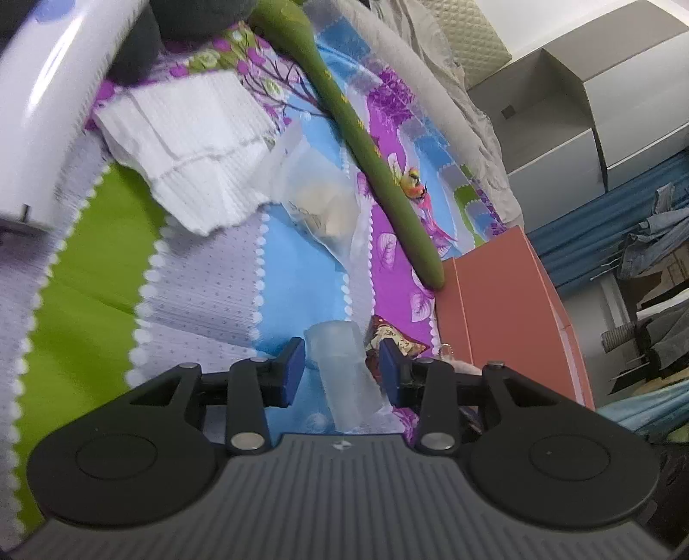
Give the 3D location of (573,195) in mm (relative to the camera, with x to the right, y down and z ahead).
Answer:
(1676, -545, 1869)

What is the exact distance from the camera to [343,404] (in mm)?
171

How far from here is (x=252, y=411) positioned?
7.1 centimetres

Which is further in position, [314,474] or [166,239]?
[166,239]

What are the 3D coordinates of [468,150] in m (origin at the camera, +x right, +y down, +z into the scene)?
(0.258, -0.248, 0.602)

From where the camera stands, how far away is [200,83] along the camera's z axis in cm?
18.2

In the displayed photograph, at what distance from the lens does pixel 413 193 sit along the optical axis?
0.401m

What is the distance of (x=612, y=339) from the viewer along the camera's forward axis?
50.63 inches

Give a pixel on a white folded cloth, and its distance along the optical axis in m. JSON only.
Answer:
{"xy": [194, 147], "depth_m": 0.166}

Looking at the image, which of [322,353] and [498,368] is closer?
[498,368]

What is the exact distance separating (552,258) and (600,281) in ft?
1.452

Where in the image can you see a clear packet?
(319, 198)

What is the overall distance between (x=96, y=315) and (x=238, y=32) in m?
0.303

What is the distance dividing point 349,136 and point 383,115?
17.6 cm

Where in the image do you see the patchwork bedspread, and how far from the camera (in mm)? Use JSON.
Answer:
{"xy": [207, 302], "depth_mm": 147}

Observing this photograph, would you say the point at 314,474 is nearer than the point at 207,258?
Yes

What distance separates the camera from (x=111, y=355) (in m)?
0.101

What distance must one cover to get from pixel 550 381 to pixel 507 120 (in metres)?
2.236

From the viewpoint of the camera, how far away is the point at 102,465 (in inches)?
1.65

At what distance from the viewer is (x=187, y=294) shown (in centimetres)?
14.1
